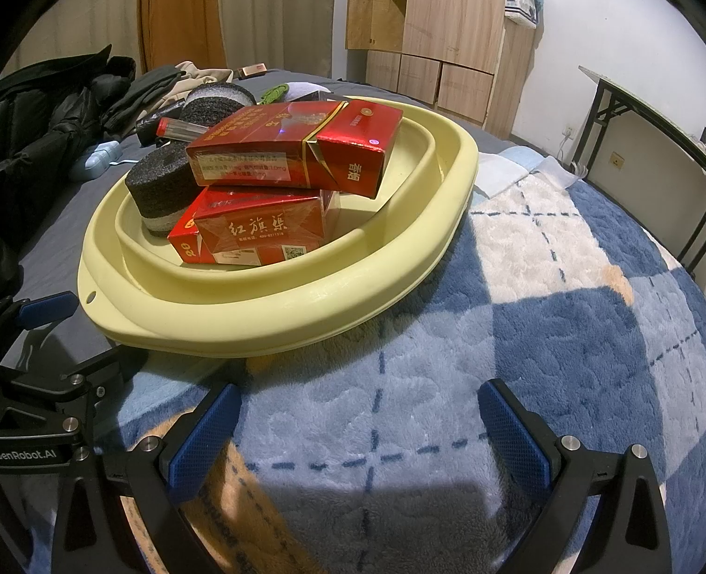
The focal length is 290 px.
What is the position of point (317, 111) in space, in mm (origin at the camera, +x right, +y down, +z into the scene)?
(-17, -82, 115)

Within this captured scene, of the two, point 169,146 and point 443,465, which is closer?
point 443,465

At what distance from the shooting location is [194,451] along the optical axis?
66mm

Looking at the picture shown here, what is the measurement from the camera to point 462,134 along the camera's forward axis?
0.157 metres

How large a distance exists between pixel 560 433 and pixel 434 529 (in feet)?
0.210

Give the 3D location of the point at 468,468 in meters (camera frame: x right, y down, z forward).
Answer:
(0.041, 0.064, 0.081)

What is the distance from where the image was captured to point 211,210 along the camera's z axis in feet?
0.353

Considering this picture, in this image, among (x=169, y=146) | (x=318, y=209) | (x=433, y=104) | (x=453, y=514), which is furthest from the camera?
(x=433, y=104)

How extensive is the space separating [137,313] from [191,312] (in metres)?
0.028

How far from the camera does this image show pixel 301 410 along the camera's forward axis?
3.89 inches

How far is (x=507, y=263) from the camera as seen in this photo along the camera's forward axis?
0.136m

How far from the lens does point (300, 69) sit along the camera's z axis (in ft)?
5.439

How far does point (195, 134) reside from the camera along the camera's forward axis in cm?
14.2

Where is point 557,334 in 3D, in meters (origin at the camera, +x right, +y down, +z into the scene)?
(0.097, 0.022, 0.110)

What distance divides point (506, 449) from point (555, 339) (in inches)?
2.49

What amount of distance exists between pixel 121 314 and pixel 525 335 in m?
0.174

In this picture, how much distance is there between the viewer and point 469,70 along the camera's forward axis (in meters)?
1.200

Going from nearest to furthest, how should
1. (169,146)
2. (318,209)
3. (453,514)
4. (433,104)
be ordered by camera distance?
1. (453,514)
2. (318,209)
3. (169,146)
4. (433,104)

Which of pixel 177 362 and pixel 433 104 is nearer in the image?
pixel 177 362

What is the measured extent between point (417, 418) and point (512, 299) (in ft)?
0.243

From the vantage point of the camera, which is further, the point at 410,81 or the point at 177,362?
the point at 410,81

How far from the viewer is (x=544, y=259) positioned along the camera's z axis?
137 millimetres

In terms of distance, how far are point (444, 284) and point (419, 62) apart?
6.446ft
